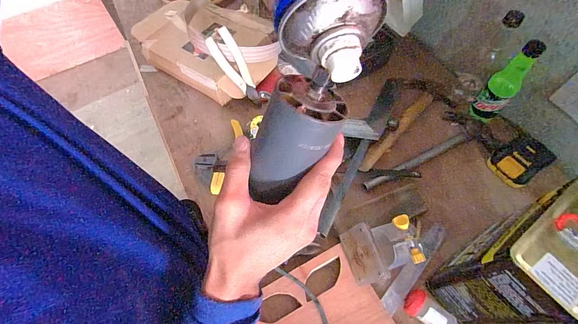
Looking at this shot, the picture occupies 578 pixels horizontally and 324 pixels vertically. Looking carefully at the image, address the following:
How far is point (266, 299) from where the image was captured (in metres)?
0.52

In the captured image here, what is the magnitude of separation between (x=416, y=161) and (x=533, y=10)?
350 mm

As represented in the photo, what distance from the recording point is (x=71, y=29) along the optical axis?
5.848 feet

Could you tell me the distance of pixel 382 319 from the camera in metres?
0.48

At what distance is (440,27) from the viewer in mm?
690

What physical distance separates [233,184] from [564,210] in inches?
14.41

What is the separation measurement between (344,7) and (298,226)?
0.526ft

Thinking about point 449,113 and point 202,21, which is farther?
point 202,21

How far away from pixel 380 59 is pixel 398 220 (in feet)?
1.49

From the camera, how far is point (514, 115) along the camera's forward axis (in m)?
0.63

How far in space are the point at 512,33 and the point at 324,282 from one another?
619mm

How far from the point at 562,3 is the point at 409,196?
0.43 metres

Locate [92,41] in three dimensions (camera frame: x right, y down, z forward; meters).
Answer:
(-1.246, -0.768, 1.894)

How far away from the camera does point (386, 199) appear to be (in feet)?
1.92

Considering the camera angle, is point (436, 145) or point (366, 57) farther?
point (366, 57)

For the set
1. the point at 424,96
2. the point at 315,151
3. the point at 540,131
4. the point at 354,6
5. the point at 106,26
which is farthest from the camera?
the point at 106,26

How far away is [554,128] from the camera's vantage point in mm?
595

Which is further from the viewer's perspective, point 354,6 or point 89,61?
point 89,61

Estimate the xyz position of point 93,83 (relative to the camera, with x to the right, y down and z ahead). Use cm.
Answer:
(-124.9, -50.5, 191.3)

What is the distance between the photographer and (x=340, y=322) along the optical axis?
0.49 metres

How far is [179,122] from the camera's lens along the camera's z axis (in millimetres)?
725

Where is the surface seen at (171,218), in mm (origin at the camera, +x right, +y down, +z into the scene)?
(-141, 68, 359)

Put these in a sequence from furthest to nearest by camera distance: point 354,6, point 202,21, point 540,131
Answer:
point 202,21 → point 540,131 → point 354,6
